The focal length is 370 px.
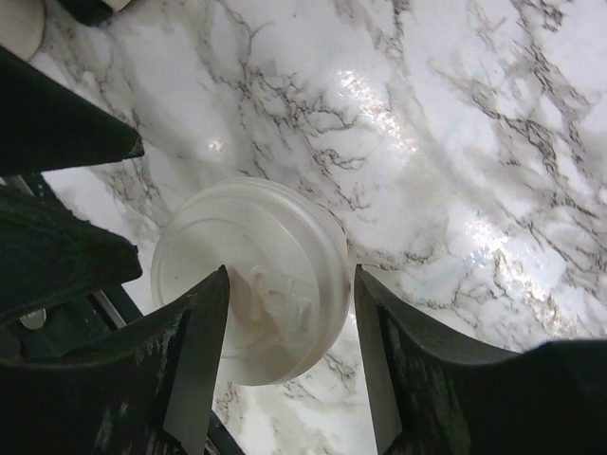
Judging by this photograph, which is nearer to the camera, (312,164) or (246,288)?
(246,288)

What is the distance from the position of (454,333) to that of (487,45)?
0.214 meters

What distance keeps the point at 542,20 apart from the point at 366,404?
0.276 meters

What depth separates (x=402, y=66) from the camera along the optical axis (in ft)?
0.789

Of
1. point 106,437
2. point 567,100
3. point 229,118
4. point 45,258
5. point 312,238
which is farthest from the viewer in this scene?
point 229,118

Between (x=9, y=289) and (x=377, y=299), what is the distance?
0.095 meters

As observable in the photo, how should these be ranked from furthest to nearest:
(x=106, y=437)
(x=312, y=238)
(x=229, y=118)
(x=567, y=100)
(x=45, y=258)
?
(x=229, y=118), (x=567, y=100), (x=312, y=238), (x=45, y=258), (x=106, y=437)

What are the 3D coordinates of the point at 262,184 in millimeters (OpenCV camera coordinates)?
(-17, -18, 148)

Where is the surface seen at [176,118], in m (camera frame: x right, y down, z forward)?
(-0.098, -0.084, 0.281)

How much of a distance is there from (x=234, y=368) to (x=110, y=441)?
92mm

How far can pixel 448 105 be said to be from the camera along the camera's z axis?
0.776 ft

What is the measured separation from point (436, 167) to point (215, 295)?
176 mm

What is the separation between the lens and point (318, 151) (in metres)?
0.259

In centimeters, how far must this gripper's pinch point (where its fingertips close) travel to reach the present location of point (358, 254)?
11.9

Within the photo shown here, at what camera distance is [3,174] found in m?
0.159

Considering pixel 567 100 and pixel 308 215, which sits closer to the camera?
pixel 308 215

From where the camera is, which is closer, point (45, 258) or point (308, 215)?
point (45, 258)

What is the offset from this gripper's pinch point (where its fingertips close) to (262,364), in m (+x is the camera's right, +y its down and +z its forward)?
(-0.012, 0.035, 0.001)

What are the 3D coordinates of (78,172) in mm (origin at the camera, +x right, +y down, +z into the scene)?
(-189, -48, 307)

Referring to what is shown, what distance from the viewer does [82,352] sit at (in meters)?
0.072

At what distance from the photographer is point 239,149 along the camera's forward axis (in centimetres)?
27.2

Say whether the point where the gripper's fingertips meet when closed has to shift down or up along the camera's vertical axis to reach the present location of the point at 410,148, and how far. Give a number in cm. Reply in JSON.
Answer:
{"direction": "up", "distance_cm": 7.3}

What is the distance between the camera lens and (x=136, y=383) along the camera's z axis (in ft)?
0.224

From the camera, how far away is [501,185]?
235mm

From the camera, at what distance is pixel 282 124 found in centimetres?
26.3

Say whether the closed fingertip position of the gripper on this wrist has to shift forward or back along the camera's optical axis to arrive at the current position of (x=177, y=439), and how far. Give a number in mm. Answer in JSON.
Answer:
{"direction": "back", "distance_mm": 60}

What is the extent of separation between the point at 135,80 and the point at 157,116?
0.111ft
